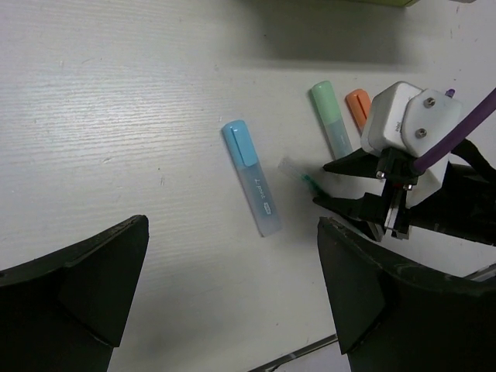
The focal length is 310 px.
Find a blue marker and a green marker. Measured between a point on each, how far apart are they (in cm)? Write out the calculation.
Blue marker: pixel (236, 135), depth ≈ 28.7 cm
Green marker: pixel (322, 92), depth ≈ 33.0 cm
Gap in the image plane ≈ 10.7 cm
Depth gap = 33.0 − 28.7 = 4.3 cm
Straight-line distance = √(gap in the image plane² + depth gap²) = √(10.7² + 4.3²) = 11.5 cm
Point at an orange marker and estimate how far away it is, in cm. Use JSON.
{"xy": [357, 100], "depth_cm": 35.5}
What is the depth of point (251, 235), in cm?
31.0
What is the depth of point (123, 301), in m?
0.120
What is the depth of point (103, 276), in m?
0.103
